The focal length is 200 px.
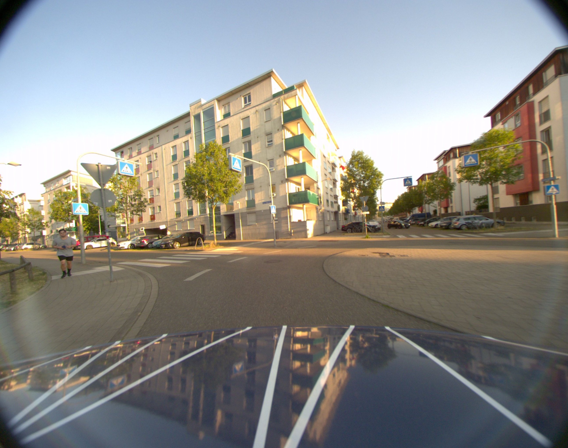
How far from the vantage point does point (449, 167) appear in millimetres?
41758

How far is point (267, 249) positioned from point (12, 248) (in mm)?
65920

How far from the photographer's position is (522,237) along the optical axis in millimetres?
13368

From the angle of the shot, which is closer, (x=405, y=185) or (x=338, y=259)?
(x=338, y=259)

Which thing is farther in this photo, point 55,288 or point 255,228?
point 255,228

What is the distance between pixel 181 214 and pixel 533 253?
3309cm

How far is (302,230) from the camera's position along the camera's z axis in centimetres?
2040

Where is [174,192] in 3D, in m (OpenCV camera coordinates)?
(-16.65, -5.09, 29.95)

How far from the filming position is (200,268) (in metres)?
8.46

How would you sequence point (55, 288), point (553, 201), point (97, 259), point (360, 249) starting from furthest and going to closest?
point (553, 201)
point (97, 259)
point (360, 249)
point (55, 288)

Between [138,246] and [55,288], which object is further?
[138,246]

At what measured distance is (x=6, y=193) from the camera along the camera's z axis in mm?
10779

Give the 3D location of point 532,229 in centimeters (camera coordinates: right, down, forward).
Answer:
(1963, 29, 1584)

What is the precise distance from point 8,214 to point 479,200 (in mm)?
50135

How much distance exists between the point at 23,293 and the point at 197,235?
1518 cm

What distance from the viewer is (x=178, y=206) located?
29741 millimetres

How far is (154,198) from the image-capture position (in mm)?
32273

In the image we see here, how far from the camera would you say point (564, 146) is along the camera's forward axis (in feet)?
54.4

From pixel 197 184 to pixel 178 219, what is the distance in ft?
52.6

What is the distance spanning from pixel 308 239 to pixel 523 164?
77.3ft

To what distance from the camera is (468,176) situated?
17949 mm

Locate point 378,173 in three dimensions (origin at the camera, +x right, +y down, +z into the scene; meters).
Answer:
(9.32, -5.25, 19.97)

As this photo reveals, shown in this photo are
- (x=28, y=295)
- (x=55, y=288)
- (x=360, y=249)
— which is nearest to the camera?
(x=28, y=295)
